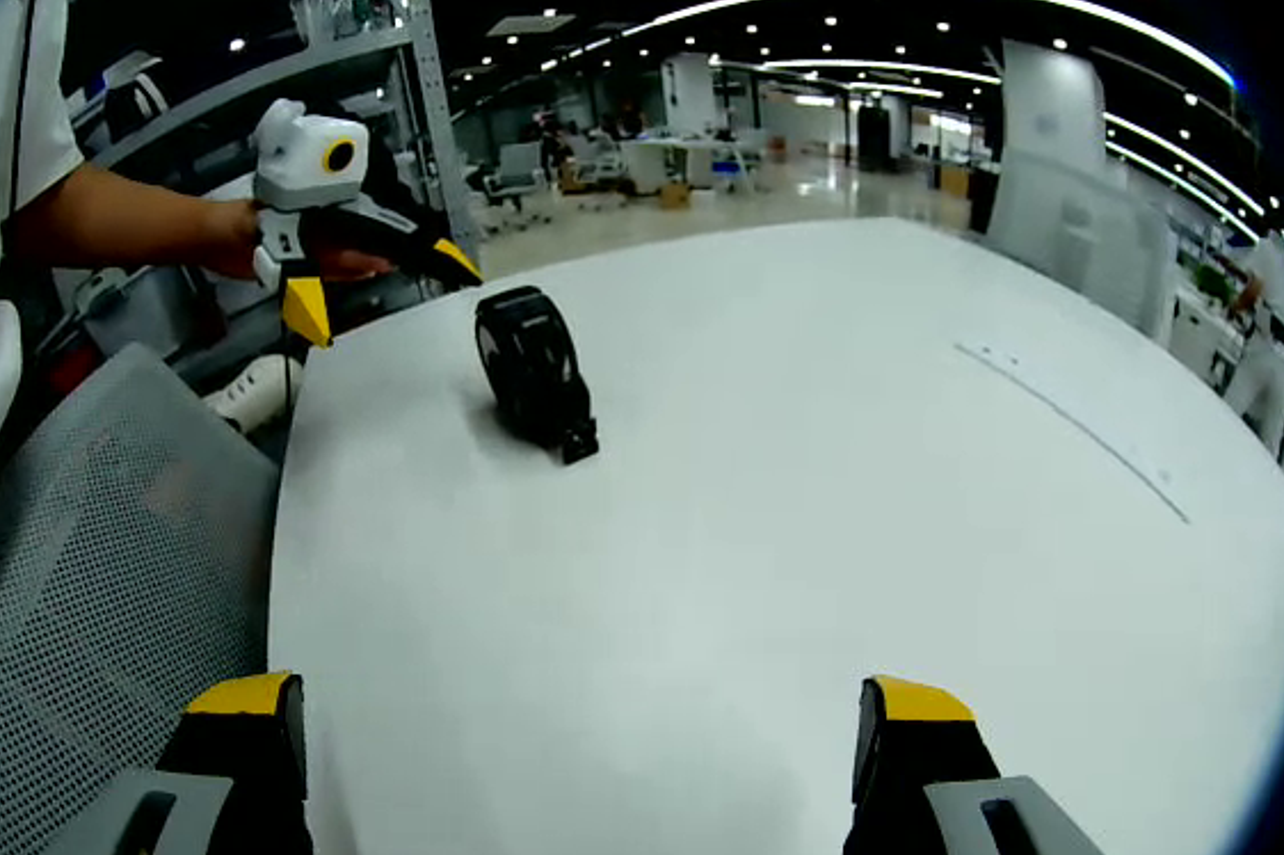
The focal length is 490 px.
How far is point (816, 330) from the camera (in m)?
0.392
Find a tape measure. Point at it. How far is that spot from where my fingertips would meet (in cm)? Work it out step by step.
Where the fingertips would meet: at (596, 663), depth ≈ 12.5 cm
Tape measure: at (533, 366), depth ≈ 27.7 cm
Ahead = object depth - fingertip depth = 27.7 - 12.5 = 15.2 cm
Right of the fingertips ≈ -3.2 cm
Down from the fingertips ≈ -10.5 cm
Total distance = sqrt(ahead^2 + right^2 + down^2) = sqrt(15.2^2 + (-3.2)^2 + (-10.5)^2) = 18.7 cm
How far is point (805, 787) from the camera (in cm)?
12.0
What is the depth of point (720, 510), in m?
0.240
